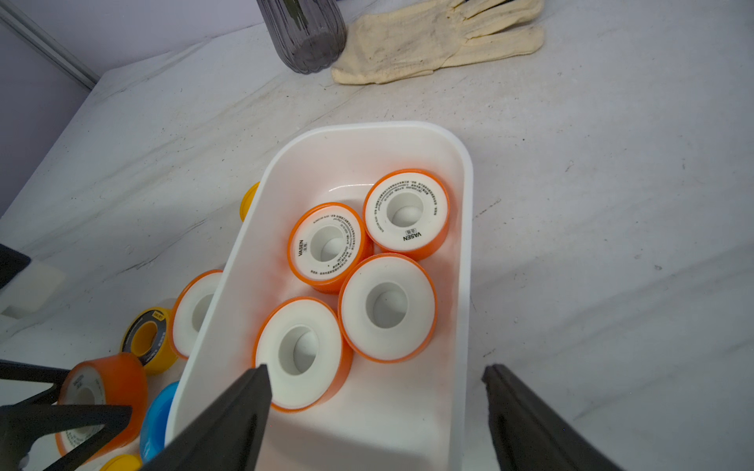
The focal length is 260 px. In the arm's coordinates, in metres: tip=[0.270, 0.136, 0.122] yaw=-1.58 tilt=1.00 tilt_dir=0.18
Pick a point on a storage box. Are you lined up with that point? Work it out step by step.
Storage box: at (367, 128)
Spot straight below the gripper: (415, 385)
Gap right in the image ≈ -0.018 m
Gap up in the image ≈ 0.169 m
Image right, in the arm's axes = (cos(yaw), sin(yaw)) = (cos(-1.58), sin(-1.58)) = (-0.009, -1.000)
Image up, in the arm's axes = (-sin(yaw), cos(yaw)) = (1.000, -0.009)
Move = gap right * image right + gap up * image up = -0.018 * (-0.009, -1.000) + 0.169 * (1.000, -0.009) = (0.169, 0.016) m
Goal = tip + move = (0.270, 0.136) + (0.169, 0.016) = (0.439, 0.152) m
Distance to move = sqrt(0.169^2 + 0.016^2) = 0.170 m
Lined up (within 0.02 m)? 0.170 >= 0.02, so no
